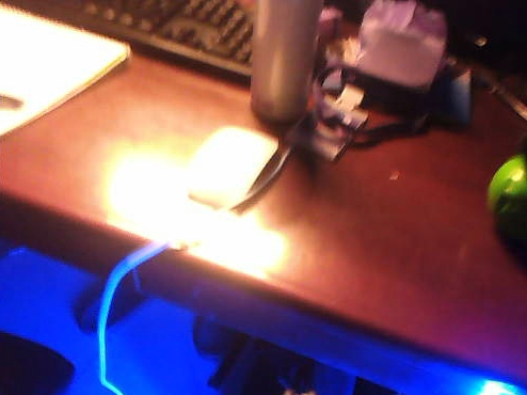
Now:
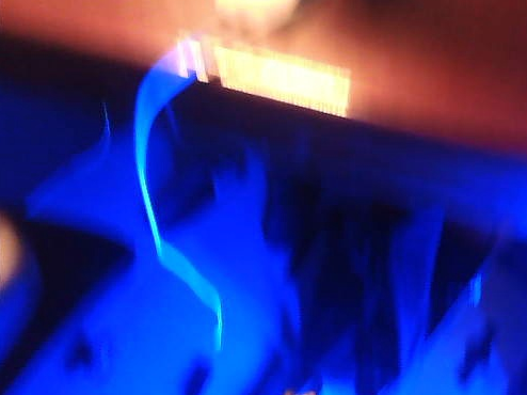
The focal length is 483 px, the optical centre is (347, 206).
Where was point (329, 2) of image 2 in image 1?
[276, 180]
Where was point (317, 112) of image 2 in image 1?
[259, 283]
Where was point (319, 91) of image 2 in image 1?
[262, 266]
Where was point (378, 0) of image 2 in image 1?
[314, 182]
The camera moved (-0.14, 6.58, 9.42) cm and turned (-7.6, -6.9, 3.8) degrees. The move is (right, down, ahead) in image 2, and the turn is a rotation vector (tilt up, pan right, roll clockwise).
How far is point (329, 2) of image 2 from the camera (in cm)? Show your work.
In image 1: (276, 180)
Lens distortion: small
Without the rotation = (276, 180) rotated by (7.6, 6.9, -3.8) degrees = (330, 118)
Shift in y = 118 - 2 = 116 px
Pixels from centre = 118 - 206 = -88 px
Depth = (focal length * move down - pixels from centre * move ahead) / shift = (483 * 6.58 - (-88) * 9.42) / 116 = (3178.14 - (-828.96)) / 116 = 4007.1 / 116 = 34.5 cm
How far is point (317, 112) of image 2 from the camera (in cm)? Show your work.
In image 1: (259, 283)
Lens distortion: small
Without the rotation = (259, 283) rotated by (7.6, 6.9, -3.8) degrees = (322, 221)
Shift in y = 221 - 112 = 109 px
Pixels from centre = 221 - 206 = 15 px
Depth = (focal length * move down - pixels from centre * move ahead) / shift = (483 * 6.58 - 15 * 9.42) / 109 = (3178.14 - 141.3) / 109 = 3036.84 / 109 = 27.9 cm
